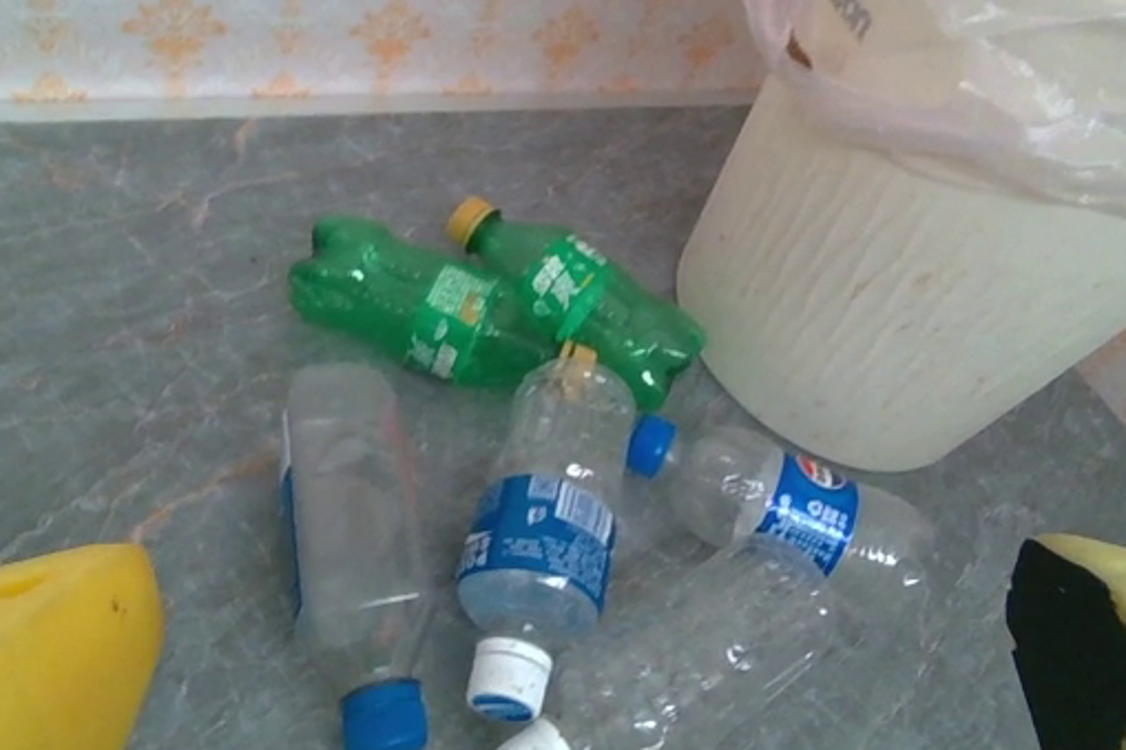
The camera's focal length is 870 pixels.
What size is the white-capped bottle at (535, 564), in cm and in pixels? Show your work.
Actual size: about 17.1 cm
Edges: (508, 719), (573, 349)
Size in pixels = sqrt((573 - 508)^2 + (719 - 349)^2) = 376 px
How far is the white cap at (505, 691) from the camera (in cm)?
34.0
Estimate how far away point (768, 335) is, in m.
0.486
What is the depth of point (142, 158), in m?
0.511
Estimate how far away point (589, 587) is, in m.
0.356
